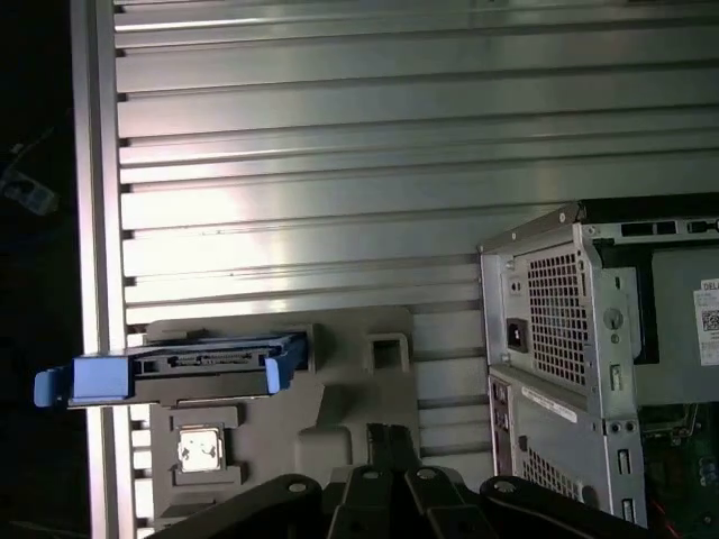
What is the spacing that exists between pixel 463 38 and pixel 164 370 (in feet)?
1.183

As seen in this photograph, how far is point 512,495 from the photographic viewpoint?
102 mm

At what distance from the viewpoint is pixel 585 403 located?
0.748 ft

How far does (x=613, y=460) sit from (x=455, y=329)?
183 mm

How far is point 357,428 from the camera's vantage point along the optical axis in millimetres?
363

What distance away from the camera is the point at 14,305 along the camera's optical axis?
117.8cm

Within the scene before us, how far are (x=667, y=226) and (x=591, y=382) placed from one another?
84mm

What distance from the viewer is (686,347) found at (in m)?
0.218

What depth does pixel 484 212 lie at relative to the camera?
381mm

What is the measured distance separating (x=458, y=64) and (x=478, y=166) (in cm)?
9.2

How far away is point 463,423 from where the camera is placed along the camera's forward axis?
1.218 feet

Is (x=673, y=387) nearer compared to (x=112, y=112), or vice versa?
(x=673, y=387)

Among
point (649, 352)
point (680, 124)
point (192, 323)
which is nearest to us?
point (649, 352)

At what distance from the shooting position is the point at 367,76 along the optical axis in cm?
38.5

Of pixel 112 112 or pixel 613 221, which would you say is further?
pixel 112 112

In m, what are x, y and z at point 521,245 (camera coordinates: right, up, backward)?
(0.109, 0.020, -0.299)

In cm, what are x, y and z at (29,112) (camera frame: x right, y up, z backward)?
(-91.2, 45.0, -121.4)

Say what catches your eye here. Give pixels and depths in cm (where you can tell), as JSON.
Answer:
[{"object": "disk", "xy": [179, 367], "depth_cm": 21.6}, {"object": "grey holder", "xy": [337, 400]}]
